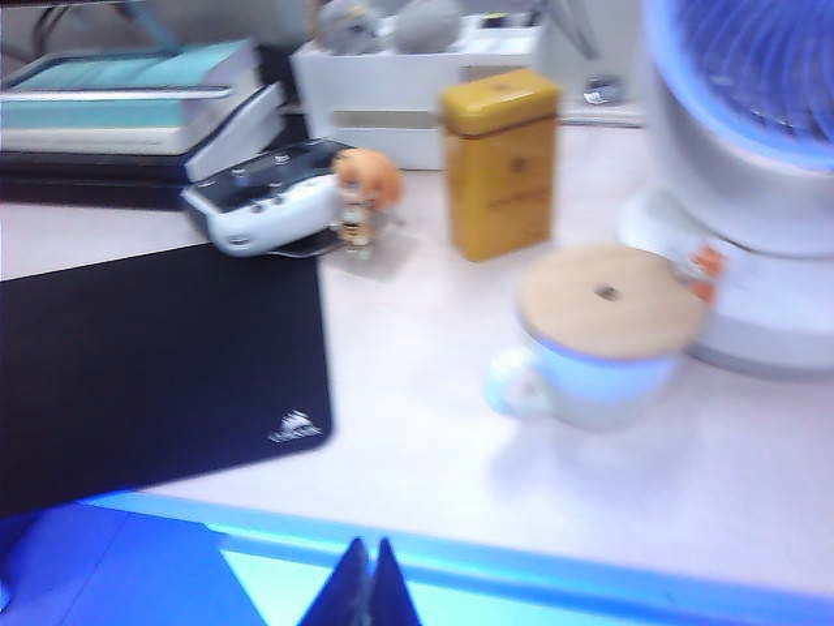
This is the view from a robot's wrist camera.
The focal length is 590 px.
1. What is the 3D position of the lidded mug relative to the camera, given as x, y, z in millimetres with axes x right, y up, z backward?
93, -14, -313
